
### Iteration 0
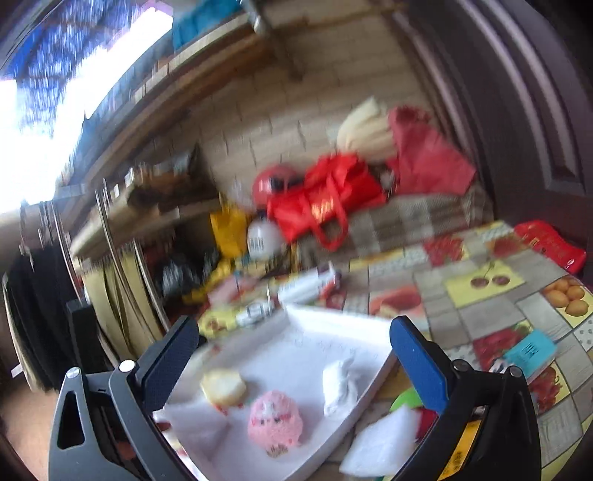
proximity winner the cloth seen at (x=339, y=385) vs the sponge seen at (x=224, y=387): the cloth

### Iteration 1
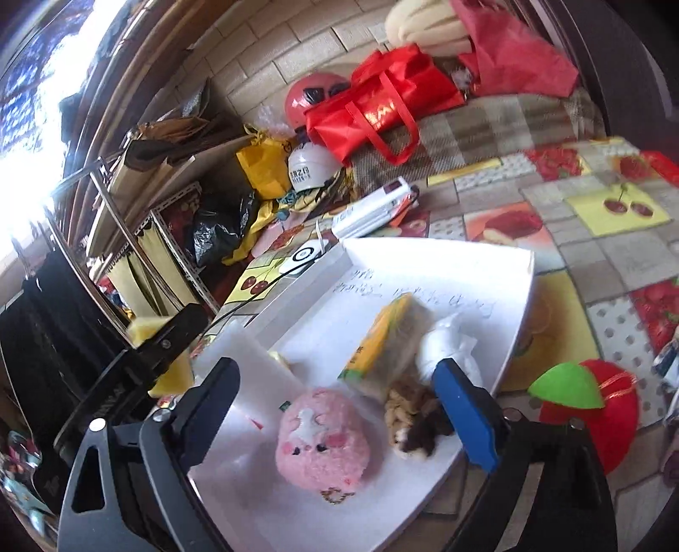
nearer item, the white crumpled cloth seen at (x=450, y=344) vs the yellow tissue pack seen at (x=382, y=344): the white crumpled cloth
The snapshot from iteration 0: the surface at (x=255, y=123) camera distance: 105.7 centimeters
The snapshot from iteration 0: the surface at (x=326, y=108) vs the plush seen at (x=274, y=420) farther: the surface at (x=326, y=108)

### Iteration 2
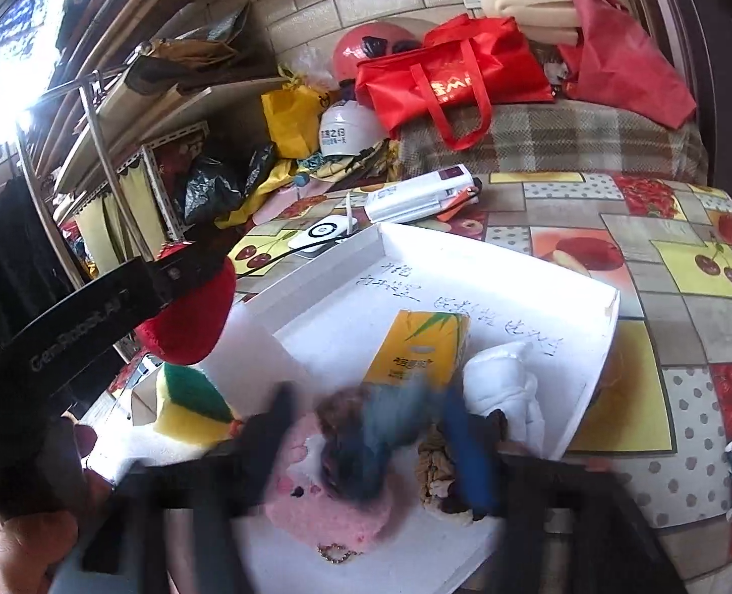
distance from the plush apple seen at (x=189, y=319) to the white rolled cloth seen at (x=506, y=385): 15.3 centimeters
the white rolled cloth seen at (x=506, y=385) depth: 13.9 centimeters
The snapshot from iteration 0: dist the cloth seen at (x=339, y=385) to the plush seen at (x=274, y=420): 8.1 centimeters
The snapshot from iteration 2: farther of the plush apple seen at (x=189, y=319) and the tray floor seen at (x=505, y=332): the tray floor
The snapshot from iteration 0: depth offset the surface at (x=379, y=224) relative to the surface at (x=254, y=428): 53.7 centimeters
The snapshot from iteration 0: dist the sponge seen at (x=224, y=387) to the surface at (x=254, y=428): 11.2 centimeters
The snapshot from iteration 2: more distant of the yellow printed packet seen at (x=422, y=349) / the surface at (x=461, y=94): the surface at (x=461, y=94)
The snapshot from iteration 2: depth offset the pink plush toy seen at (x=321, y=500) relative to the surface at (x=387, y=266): -21.3 centimeters
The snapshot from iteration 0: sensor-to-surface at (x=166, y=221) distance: 83.5 centimeters
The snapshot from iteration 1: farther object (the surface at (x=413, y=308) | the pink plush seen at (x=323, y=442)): the surface at (x=413, y=308)
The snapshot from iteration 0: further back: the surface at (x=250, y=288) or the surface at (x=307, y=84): the surface at (x=307, y=84)
